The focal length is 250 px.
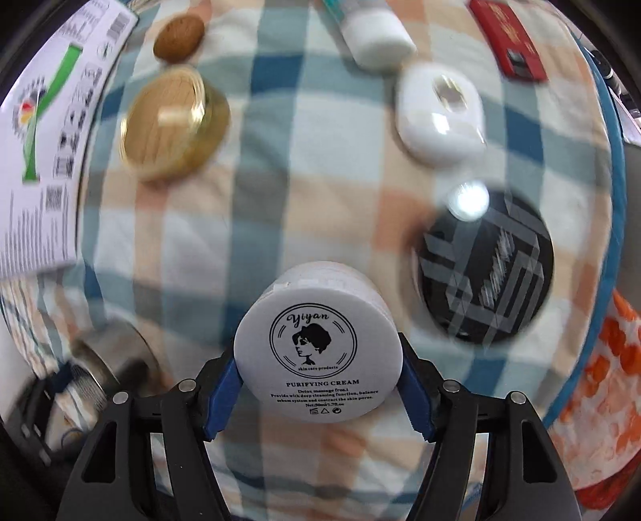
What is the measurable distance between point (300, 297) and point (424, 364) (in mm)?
57

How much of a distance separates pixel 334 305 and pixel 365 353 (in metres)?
0.023

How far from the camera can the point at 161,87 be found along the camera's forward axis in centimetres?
8.5

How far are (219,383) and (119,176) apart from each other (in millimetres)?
139

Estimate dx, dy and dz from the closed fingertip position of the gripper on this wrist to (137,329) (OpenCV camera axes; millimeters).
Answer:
(-133, 5, 13)

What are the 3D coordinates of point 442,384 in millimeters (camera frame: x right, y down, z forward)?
(45, 40, 75)

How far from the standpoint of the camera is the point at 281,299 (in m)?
0.084

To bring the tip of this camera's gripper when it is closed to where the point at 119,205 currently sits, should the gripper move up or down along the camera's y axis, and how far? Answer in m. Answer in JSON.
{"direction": "up", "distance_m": 0.080}

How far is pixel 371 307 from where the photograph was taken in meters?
0.083

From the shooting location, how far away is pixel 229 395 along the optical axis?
8.6 cm

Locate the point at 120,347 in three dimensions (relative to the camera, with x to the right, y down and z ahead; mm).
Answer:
(-131, 50, 121)

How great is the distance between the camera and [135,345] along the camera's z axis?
13.2cm

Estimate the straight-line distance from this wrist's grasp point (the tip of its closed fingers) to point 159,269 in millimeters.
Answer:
106

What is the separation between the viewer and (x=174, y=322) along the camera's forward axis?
0.138 metres

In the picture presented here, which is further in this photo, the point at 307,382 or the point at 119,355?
the point at 119,355

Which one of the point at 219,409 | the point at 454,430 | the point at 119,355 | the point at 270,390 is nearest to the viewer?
the point at 454,430

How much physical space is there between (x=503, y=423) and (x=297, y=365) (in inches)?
3.22

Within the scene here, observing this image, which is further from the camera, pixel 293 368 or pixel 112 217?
pixel 112 217

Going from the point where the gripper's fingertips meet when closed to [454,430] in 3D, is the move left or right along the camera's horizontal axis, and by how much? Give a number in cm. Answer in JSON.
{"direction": "right", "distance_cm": 3.7}

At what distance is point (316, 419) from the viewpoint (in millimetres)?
101

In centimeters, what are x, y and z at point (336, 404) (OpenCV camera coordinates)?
(0.9, 5.8, 9.7)

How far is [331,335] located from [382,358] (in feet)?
0.073

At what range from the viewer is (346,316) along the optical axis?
8.4 cm

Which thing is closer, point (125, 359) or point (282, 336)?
point (282, 336)

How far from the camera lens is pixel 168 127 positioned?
93 millimetres

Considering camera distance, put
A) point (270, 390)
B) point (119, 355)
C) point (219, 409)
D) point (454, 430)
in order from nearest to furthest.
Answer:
point (454, 430)
point (219, 409)
point (270, 390)
point (119, 355)

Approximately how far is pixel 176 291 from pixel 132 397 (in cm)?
7.9
